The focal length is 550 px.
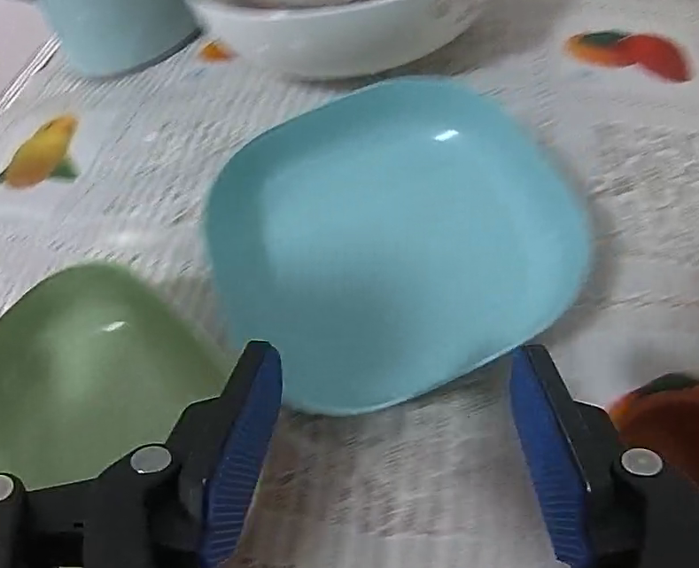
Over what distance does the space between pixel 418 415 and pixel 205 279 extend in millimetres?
113

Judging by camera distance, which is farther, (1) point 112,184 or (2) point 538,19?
(2) point 538,19

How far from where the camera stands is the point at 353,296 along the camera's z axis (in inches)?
8.68

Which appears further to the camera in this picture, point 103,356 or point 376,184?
point 376,184

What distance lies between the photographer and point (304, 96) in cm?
29.9

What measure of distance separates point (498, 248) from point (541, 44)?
163 millimetres

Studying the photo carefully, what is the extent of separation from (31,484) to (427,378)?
6.81 inches

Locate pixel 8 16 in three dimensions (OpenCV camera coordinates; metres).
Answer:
(-0.390, -0.280, 0.468)

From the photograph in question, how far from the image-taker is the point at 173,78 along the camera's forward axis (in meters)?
0.333

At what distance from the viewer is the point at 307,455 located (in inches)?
7.61

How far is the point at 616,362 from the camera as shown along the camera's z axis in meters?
0.190

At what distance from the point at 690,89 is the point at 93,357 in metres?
0.342

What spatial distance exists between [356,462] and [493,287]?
0.085 m

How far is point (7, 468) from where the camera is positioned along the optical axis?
7.82 inches

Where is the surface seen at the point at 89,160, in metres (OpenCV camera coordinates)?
(-0.159, -0.070, 0.299)

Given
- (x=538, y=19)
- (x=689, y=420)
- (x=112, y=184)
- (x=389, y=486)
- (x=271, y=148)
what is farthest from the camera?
(x=538, y=19)

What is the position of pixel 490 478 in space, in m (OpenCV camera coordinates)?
(0.047, 0.069, 0.177)

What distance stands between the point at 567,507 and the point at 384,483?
0.388 ft

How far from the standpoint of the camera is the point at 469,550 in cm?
16.6

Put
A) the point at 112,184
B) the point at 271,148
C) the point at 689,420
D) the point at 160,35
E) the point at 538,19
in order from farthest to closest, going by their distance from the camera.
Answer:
the point at 160,35 > the point at 538,19 > the point at 112,184 > the point at 271,148 > the point at 689,420

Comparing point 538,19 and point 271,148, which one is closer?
point 271,148

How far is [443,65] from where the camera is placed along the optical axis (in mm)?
294

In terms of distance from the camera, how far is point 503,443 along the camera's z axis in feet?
0.601
